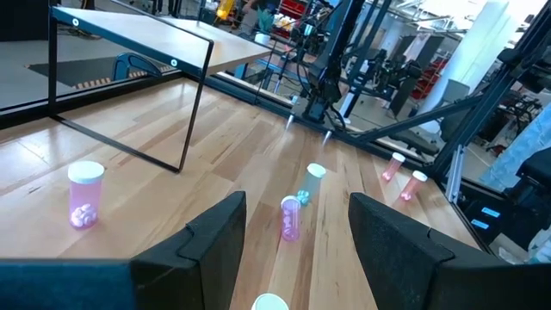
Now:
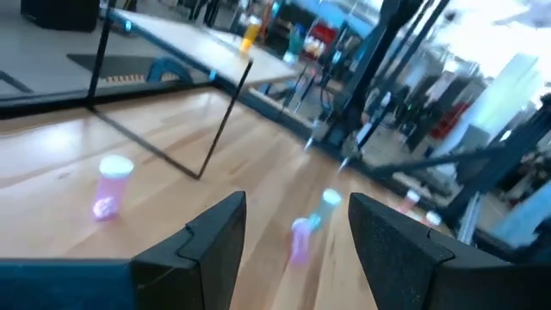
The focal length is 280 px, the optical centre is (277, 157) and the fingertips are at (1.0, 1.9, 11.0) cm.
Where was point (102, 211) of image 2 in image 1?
[81, 219]
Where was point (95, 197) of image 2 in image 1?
[70, 206]
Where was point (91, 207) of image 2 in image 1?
[69, 217]
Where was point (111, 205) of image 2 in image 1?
[89, 212]
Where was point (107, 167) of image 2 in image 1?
[75, 174]
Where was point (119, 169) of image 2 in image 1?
[89, 174]
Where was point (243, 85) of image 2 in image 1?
[207, 70]
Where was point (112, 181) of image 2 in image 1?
[84, 187]
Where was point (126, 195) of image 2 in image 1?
[102, 199]
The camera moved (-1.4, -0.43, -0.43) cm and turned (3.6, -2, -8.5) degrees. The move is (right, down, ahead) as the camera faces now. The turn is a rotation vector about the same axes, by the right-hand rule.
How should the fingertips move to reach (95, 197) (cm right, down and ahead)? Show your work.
In image 1: (70, 206)
Lens distortion: small, but the parallax is too slight for a reliable depth
Depth ~ 25.8 cm
Right of the camera ~ -16.9 cm
Down from the camera ~ 3.8 cm
Offset = (right, down, depth) - fingertips = (-16.9, 3.8, 25.8) - (1.0, 1.9, 11.0) = (-17.9, 1.9, 14.8) cm
Is that point where the fingertips would close? no
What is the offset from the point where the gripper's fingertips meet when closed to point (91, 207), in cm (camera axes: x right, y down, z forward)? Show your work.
In image 1: (69, 217)
Lens distortion: small
Without the rotation = (69, 217) rotated by (-3.6, 2, 8.5) degrees = (74, 203)
Disparity in x = 74 - 91 = -17 px
Pixels from centre = 74 - 277 = -203 px
Depth = (focal length * move right - pixels from centre * move ahead) / disparity = (280 * (-1.4) - (-203) * (-0.43)) / (-17) = (-392 - 87.29) / (-17) = -479.29 / (-17) = 28.2 cm
Right of the camera ~ -18.9 cm
Down from the camera ~ 5.2 cm
Offset = (right, down, depth) - fingertips = (-18.9, 5.2, 28.2) - (1.0, 1.9, 11.0) = (-19.9, 3.3, 17.2) cm
Is that point where the fingertips would close? no
